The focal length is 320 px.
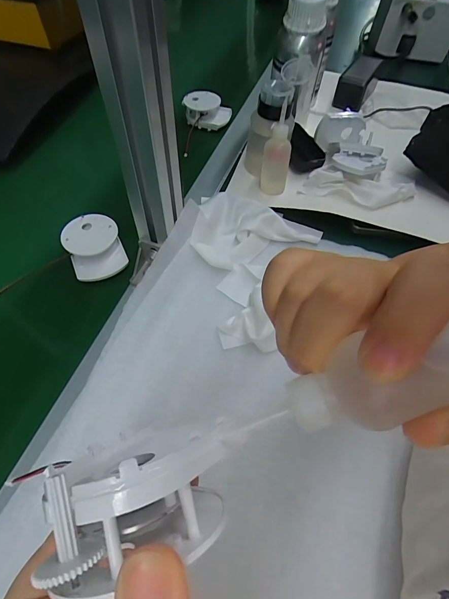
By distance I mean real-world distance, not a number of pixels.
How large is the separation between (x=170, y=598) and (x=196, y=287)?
288 mm

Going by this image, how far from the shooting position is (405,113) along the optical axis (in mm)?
628

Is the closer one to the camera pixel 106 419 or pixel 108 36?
pixel 108 36

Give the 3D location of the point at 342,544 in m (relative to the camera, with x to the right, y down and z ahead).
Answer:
(0.088, 0.183, 0.242)

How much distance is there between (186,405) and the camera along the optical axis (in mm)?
301

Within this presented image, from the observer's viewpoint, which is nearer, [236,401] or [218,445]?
[218,445]

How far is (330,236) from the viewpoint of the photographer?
436mm

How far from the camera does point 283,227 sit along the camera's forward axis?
411 mm

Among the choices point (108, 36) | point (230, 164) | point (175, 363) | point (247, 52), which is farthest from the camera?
point (247, 52)

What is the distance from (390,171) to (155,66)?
1.321 ft

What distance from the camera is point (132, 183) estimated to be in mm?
316

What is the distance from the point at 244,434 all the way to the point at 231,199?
0.280 m

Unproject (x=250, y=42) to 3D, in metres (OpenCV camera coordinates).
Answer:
(0.157, -1.553, 1.968)

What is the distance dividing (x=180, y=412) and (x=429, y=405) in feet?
0.748

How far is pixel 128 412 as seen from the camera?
28.9cm

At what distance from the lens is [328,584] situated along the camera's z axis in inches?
9.22

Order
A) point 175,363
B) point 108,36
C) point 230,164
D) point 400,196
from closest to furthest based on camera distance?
point 108,36 → point 175,363 → point 400,196 → point 230,164

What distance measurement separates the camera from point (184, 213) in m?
0.366

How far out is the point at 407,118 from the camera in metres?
0.624

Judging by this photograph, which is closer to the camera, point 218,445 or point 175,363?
point 218,445

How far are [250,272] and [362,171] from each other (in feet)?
0.778

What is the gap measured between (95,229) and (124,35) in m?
0.217

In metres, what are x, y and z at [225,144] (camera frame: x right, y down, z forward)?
(0.001, -0.255, 0.538)
